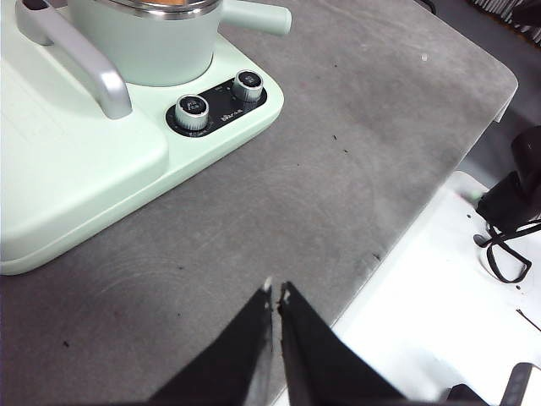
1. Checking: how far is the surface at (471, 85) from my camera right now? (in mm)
723 millimetres
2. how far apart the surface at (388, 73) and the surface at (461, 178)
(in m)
0.233 metres
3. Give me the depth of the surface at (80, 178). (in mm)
296 millimetres
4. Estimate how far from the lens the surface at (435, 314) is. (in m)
0.418 metres
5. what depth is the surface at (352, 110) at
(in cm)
58.4 centimetres
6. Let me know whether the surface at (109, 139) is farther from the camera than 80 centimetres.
no
